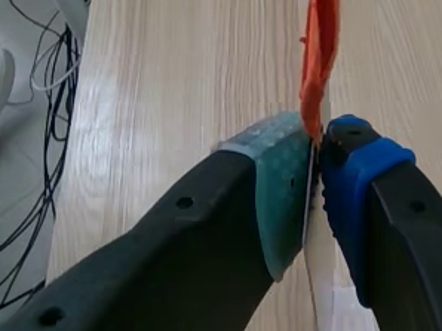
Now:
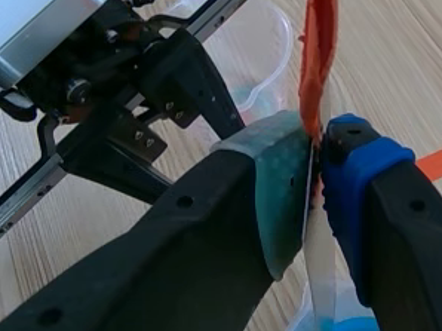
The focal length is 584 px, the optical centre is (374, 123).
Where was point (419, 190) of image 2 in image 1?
on the gripper
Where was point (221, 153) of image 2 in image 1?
on the gripper
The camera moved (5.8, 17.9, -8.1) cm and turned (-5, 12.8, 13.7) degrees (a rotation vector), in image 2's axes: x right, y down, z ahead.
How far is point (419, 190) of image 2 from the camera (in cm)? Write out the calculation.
Same point in image 1: it moves with the camera, so can't triangulate
Depth ≈ 9.2 cm
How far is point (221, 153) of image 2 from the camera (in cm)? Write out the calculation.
Same point in image 1: it moves with the camera, so can't triangulate
Depth ≈ 10.0 cm
